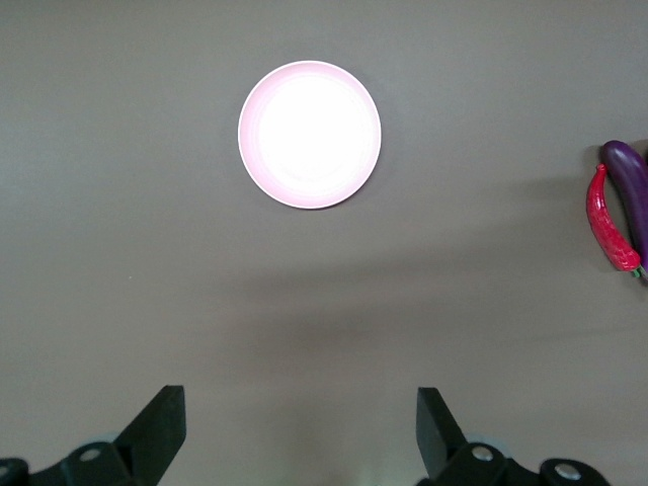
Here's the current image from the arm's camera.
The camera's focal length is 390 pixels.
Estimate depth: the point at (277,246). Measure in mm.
Maybe 590 mm.

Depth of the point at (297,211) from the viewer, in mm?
About 580 mm from the camera.

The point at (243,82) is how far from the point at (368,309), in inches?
14.9 in or so.

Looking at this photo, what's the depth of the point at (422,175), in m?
Around 0.566 m.

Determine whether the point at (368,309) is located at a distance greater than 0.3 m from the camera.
Yes.

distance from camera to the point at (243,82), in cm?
It's about 55.2 cm away.

